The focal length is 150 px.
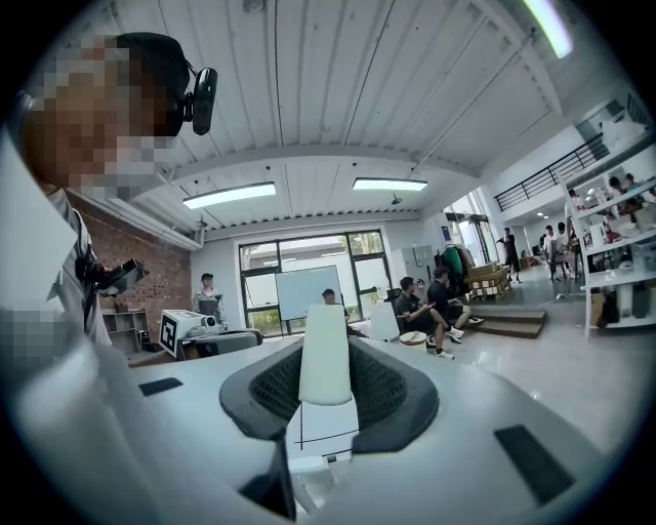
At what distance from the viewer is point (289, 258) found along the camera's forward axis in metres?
3.48

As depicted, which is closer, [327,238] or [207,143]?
[207,143]

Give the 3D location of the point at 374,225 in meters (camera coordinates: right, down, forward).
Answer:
(1.130, -0.894, 3.748)

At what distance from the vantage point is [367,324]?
9.851 feet

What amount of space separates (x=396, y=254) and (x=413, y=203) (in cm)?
136.8

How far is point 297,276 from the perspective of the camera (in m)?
2.85

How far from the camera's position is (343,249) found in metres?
3.74

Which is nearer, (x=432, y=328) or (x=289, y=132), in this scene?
(x=289, y=132)

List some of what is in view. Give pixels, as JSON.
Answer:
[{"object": "food", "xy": [326, 354]}]

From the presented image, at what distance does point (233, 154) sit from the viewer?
136.1cm

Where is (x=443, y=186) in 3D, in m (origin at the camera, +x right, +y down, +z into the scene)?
(2.404, -1.579, 2.664)

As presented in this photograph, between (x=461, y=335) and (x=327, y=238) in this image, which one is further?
(x=327, y=238)

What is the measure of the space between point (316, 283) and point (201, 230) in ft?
8.98

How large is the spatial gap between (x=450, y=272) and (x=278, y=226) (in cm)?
431.1

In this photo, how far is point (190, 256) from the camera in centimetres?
281.7

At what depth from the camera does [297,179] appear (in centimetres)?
211.5

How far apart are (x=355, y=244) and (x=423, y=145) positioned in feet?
8.38

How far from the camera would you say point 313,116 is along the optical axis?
1.19m
